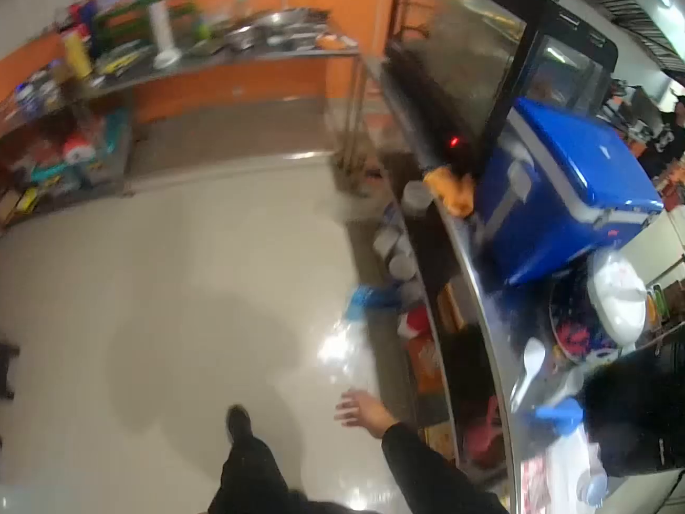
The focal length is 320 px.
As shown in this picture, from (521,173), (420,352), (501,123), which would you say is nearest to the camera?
(521,173)

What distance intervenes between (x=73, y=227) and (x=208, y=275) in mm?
1019

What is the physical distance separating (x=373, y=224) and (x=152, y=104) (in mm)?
1492

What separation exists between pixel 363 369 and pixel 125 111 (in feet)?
6.539

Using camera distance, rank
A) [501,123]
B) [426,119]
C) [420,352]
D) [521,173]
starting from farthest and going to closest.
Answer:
[420,352] → [426,119] → [501,123] → [521,173]

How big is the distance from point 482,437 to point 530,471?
33.5cm

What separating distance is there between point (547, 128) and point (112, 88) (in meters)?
1.944

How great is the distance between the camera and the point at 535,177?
60.6cm

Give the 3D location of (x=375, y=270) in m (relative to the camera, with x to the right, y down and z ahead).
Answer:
(0.166, 0.065, 1.637)

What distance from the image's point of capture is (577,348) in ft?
2.207

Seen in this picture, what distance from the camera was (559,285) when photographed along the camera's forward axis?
69.1cm

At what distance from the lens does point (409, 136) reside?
1.109 m

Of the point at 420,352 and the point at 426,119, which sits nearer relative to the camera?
the point at 426,119

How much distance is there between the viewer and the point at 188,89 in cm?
161.4

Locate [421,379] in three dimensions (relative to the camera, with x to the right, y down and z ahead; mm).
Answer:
(377, 552, 1380)

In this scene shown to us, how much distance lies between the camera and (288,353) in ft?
5.604

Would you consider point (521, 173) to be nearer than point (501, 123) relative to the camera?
Yes

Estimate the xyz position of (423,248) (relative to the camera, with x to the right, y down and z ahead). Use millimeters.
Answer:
(312, -35, 1209)

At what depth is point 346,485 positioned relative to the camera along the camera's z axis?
1257 mm

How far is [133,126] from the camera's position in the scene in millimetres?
1569

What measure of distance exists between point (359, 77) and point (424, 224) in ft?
2.813

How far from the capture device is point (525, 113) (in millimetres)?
606
